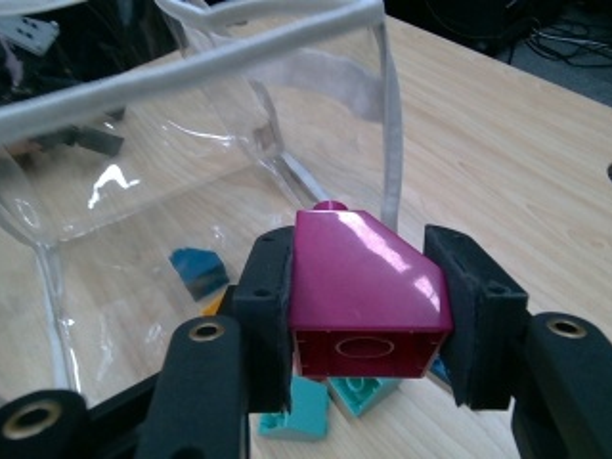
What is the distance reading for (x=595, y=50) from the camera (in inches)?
63.57

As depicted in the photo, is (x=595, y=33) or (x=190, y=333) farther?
(x=595, y=33)

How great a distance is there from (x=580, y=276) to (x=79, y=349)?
15.01 inches

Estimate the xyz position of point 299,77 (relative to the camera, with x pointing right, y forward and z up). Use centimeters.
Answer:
(-0.4, 26.3, 9.6)

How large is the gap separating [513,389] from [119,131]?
503 millimetres

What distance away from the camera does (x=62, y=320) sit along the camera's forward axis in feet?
1.09

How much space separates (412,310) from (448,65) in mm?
497

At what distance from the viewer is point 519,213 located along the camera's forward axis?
0.35m

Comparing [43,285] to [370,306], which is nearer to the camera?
[370,306]

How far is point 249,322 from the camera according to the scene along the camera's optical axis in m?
0.07

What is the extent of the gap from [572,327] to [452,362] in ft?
0.08

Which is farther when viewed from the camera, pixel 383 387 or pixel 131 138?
pixel 131 138

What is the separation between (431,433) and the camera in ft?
0.83

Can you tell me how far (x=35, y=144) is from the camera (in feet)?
1.45

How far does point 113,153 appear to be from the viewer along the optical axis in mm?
451

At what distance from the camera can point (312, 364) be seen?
99 mm

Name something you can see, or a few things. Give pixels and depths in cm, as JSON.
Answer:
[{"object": "magenta sloped brick", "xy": [360, 287], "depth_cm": 9.1}]

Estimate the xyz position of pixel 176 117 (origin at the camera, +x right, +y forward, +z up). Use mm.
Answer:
(-150, 492, 131)
